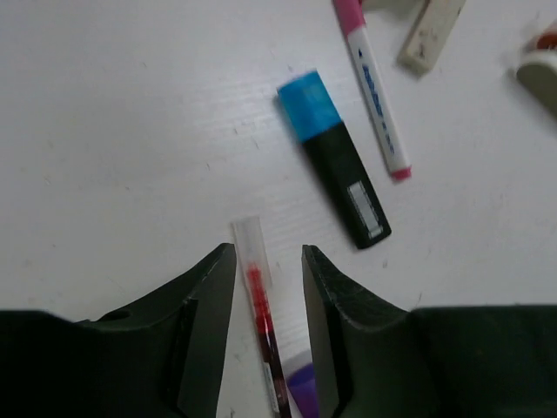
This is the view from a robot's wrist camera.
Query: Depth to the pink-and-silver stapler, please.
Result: There isn't a pink-and-silver stapler in this view.
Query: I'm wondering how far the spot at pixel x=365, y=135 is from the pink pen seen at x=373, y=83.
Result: The distance of the pink pen seen at x=373, y=83 from the spot at pixel x=365, y=135 is about 3.0 centimetres.
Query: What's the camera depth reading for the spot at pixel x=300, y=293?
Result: In this image, the depth of the spot at pixel x=300, y=293 is roughly 20.2 centimetres.
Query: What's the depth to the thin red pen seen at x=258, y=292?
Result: The camera's distance to the thin red pen seen at x=258, y=292 comes out to 19.6 centimetres.
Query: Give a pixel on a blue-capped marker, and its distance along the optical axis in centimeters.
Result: x=335, y=178, 19.2 centimetres
